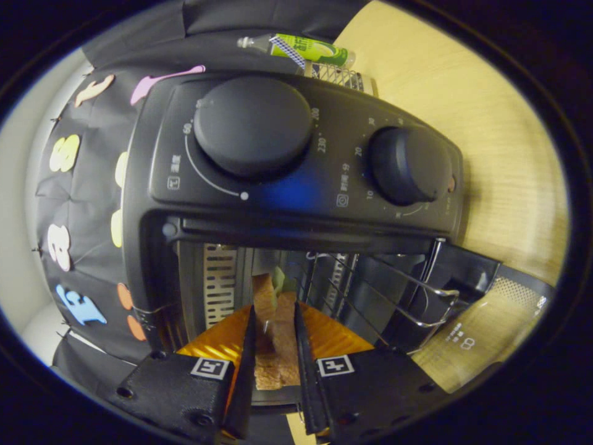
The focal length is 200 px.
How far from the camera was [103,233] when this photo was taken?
0.487 meters

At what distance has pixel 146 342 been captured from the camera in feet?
1.644

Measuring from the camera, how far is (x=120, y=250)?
1.627 ft

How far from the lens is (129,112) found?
1.479ft

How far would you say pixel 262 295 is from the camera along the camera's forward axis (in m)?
0.133

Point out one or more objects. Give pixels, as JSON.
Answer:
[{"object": "black toaster oven", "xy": [301, 185]}, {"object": "wire rack", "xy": [399, 290]}, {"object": "light wooden table", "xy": [498, 123]}, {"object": "green bottle", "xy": [307, 49]}, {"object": "small wire grid", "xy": [338, 75]}]

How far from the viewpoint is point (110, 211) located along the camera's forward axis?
0.488m

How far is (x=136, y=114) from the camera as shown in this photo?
1.495ft

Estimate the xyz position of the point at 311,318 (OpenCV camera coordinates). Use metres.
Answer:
(0.011, 0.070, 0.115)

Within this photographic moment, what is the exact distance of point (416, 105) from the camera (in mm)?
150
